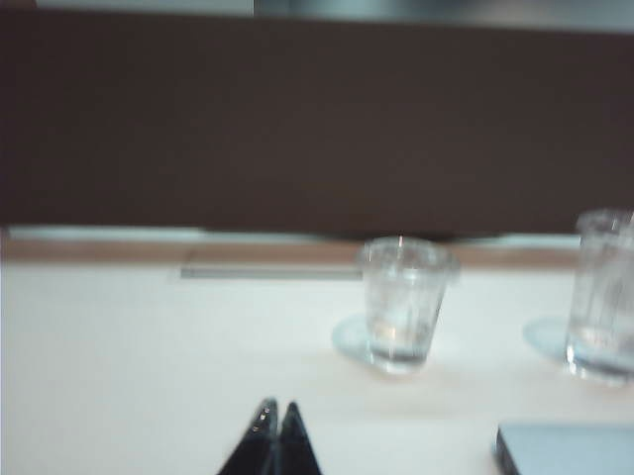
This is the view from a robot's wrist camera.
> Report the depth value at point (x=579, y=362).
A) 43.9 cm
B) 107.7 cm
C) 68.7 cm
A) 43.9 cm
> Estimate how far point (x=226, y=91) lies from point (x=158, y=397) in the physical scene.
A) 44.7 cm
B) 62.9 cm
A) 44.7 cm
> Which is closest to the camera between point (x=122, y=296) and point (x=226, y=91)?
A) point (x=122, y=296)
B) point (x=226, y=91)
A) point (x=122, y=296)
